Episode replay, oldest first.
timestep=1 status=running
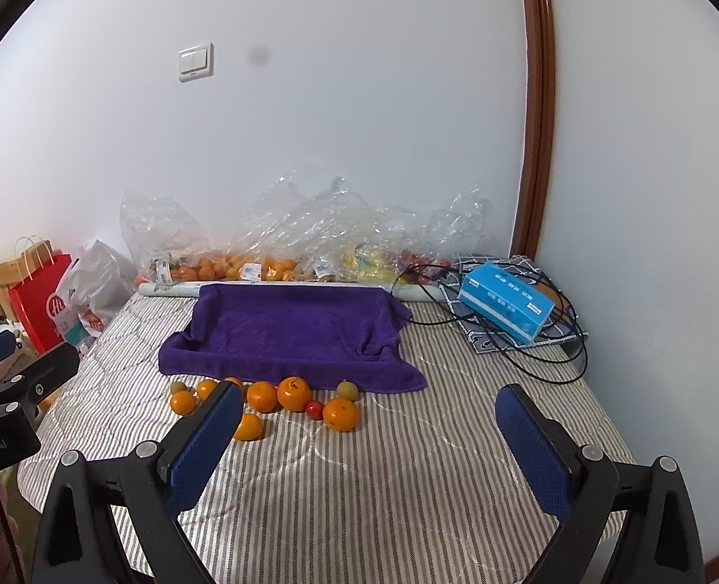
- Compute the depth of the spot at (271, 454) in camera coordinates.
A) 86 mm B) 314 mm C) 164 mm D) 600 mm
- B
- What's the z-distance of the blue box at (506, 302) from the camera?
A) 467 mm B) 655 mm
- A
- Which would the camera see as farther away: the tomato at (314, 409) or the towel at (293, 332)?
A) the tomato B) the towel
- B
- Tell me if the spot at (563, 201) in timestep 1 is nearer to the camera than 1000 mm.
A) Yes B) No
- A
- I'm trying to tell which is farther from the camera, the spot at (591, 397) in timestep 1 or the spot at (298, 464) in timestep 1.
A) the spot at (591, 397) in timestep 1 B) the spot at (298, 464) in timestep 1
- A
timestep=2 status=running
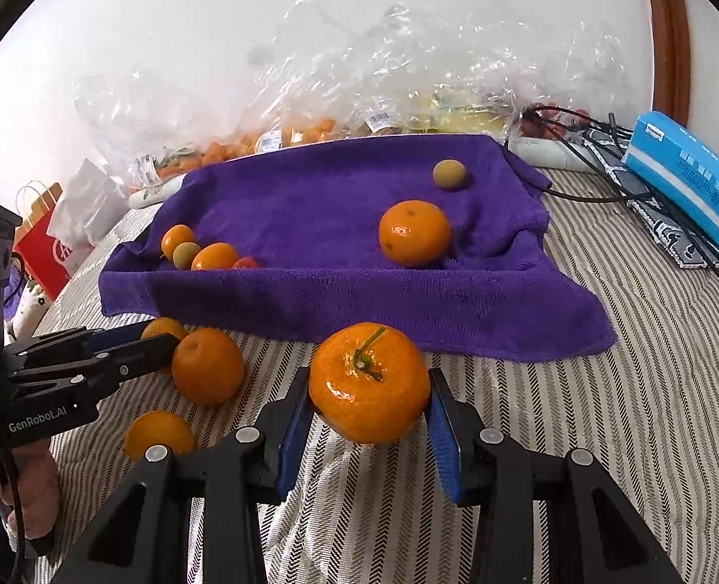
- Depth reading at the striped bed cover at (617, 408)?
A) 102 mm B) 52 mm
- A
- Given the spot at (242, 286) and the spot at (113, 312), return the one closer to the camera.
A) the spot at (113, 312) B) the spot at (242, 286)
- B
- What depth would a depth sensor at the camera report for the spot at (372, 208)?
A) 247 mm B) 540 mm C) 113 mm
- A
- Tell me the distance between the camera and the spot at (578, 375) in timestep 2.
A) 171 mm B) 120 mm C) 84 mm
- B
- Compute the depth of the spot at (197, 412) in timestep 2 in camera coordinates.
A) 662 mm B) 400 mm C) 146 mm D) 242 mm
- C
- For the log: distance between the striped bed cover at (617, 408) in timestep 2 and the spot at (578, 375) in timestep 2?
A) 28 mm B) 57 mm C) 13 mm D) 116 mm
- A
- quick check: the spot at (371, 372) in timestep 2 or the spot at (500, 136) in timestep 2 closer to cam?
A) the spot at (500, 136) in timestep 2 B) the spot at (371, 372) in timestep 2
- B
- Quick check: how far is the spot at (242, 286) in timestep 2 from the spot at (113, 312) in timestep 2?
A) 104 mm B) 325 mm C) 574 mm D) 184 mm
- D
